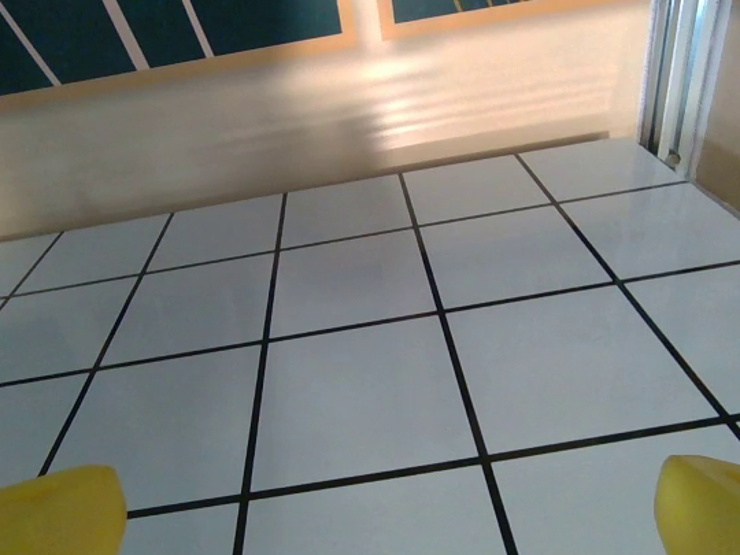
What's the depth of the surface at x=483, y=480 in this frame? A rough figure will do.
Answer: Around 212 millimeters.
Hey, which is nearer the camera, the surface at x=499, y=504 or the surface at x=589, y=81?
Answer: Should be the surface at x=499, y=504.
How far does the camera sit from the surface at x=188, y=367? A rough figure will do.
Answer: Roughly 296 millimeters.
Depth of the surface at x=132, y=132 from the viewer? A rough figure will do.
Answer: Depth: 463 millimeters.
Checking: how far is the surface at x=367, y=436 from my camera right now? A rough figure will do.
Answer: Somewhere near 239 millimeters.
